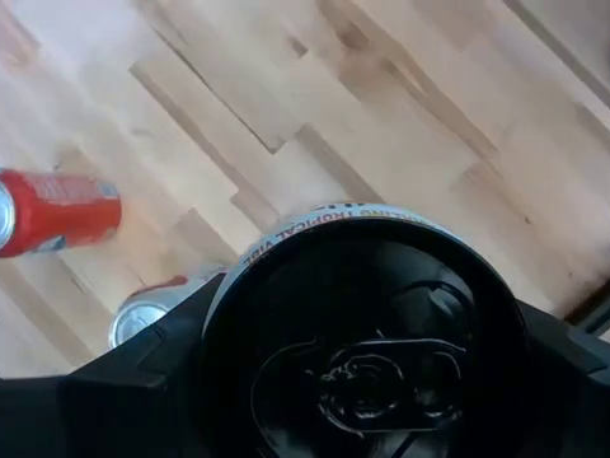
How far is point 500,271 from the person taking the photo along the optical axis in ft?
1.159

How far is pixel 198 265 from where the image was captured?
392mm

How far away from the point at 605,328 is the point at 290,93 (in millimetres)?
331

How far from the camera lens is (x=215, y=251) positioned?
389mm

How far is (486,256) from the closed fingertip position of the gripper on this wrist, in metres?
0.284

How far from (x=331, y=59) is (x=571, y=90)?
20.5cm

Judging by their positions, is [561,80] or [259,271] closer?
[259,271]

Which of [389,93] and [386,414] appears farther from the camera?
[389,93]

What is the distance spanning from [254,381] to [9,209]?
0.951ft

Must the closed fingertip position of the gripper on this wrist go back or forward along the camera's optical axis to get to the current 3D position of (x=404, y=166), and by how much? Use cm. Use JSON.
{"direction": "forward", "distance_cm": 25.1}

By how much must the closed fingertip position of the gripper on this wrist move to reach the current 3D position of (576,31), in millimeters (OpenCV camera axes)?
(124, -118, 93)

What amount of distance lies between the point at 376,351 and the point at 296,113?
32.5 cm

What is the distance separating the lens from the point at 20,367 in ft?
1.402

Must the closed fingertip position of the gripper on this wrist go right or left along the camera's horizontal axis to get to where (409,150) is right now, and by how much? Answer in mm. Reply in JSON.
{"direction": "right", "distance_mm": 78}

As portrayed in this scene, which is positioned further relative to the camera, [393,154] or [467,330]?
[393,154]

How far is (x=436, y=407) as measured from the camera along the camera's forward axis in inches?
2.78

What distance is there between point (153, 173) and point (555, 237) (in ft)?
1.199

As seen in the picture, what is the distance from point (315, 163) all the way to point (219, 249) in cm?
12.0

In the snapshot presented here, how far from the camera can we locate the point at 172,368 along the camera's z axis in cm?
6.3

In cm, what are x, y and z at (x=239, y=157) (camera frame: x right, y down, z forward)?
(-6.0, -6.6, 38.0)

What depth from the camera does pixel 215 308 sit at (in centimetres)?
7.1

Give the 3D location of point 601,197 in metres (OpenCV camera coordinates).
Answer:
(0.250, -0.026, 0.338)

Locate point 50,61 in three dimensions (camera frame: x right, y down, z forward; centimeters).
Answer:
(-24.5, -16.1, 40.0)

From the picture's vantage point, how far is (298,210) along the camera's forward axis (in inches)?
14.78

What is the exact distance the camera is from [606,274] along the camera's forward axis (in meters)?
0.340
